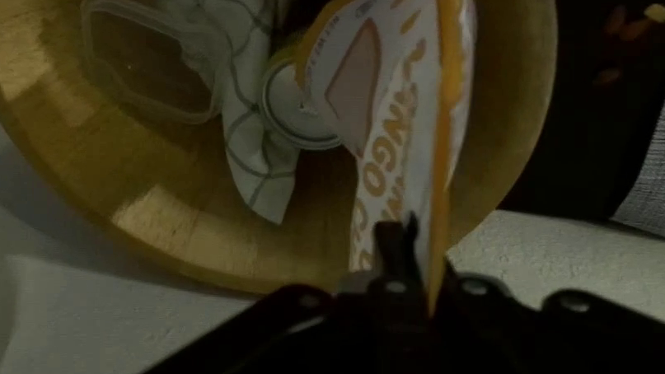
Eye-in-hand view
Q1. What's the depth to pixel <119, 14>?
A1. 12.8 in

Q2. Checking: how far is the packet near <387, 95> from my camera right now?
A2. 6.3 in

Q3. Pixel <31, 175> — depth?
A3. 20.4 in

Q4. For this image, determine the depth of pixel <157, 149>.
A4. 16.4 in

Q5. Which lies at the greater depth: the bowl near <33, 95> or pixel <630, 36>?
A5. pixel <630, 36>

Q6. Work out how much farther pixel <4, 222> lies from the camera than pixel <491, 86> does.
A6. 6.3 in

Q7. Camera-to-pixel <493, 188> range?
A7. 12.9 in

Q8. How far would I have to move to get from pixel <119, 14> to pixel <493, 188> in a straight line?
A8. 8.7 in

